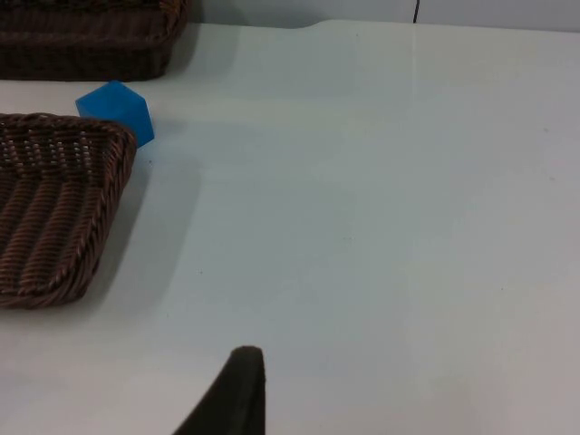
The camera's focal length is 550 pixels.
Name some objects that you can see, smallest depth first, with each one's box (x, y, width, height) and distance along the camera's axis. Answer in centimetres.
- brown wicker basket: [0, 114, 136, 194], 52.4 cm
- blue block: [76, 81, 78, 66], 54.5 cm
- brown wicker basket: [0, 0, 188, 81], 58.2 cm

